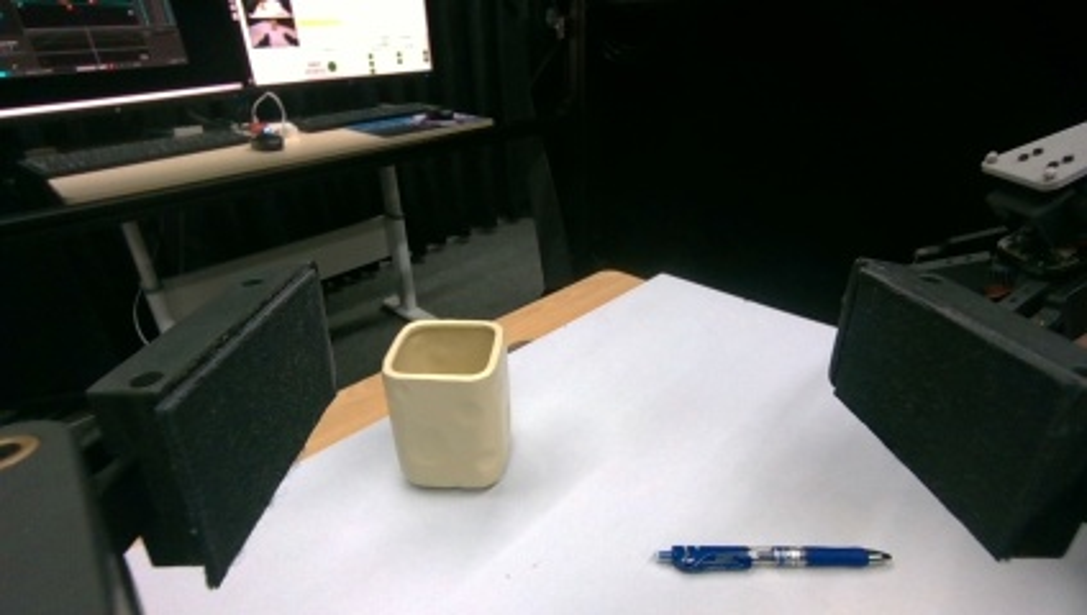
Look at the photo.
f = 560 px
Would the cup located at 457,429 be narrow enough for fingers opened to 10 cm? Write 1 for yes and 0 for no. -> 1
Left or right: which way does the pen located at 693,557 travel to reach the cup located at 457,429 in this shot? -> left
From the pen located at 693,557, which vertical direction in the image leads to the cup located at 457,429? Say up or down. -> up
